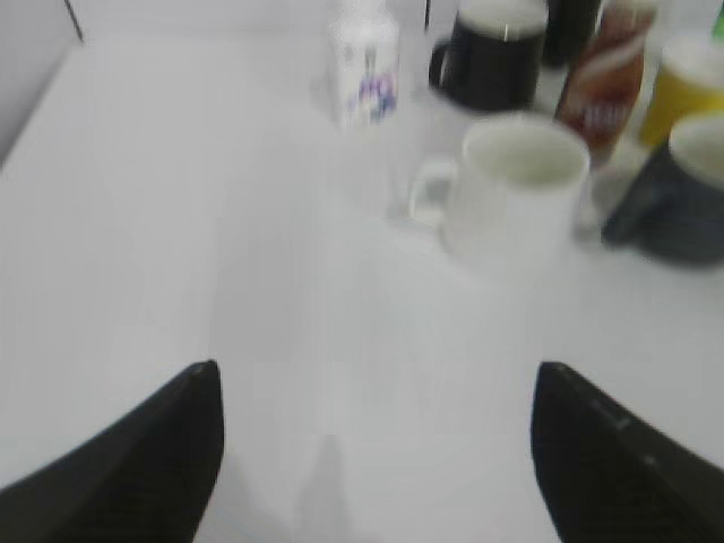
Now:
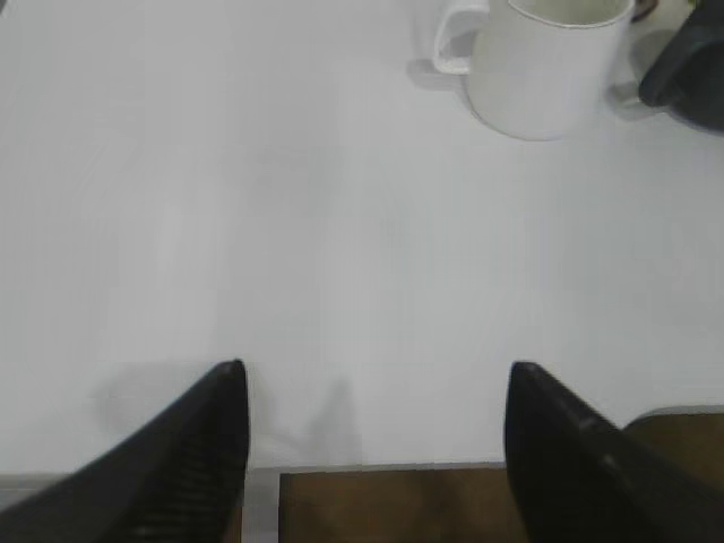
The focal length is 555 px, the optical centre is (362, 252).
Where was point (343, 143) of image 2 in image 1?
[329, 290]
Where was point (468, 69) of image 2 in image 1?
[443, 218]
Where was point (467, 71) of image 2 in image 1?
[442, 220]
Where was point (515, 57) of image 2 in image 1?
[484, 211]
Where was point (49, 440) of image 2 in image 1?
out of view
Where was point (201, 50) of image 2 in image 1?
[195, 203]
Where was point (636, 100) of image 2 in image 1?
[601, 238]
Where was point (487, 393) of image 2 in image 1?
out of view
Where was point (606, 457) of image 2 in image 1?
on the gripper
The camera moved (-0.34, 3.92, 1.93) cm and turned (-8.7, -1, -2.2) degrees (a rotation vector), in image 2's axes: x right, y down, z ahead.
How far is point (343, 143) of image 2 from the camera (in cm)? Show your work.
In image 1: (329, 290)
Lens distortion: small
Corrected for the turn = (329, 290) rotated by (8.7, 1, 2.2) degrees = (339, 204)
Parallax in y = 204 - 143 = 61 px
Pixels from centre = 204 - 252 = -48 px
Depth = (focal length * move down - pixels from centre * move ahead) / parallax = (555 * 3.92 - (-48) * 1.93) / 61 = (2175.6 - (-92.64)) / 61 = 2268.24 / 61 = 37.2 cm
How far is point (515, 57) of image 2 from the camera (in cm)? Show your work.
In image 1: (484, 211)
Lens distortion: small
Corrected for the turn = (484, 211) rotated by (8.7, 1, 2.2) degrees = (500, 129)
Parallax in y = 129 - 57 = 72 px
Pixels from centre = 129 - 252 = -123 px
Depth = (focal length * move down - pixels from centre * move ahead) / parallax = (555 * 3.92 - (-123) * 1.93) / 72 = (2175.6 - (-237.39)) / 72 = 2412.99 / 72 = 33.5 cm
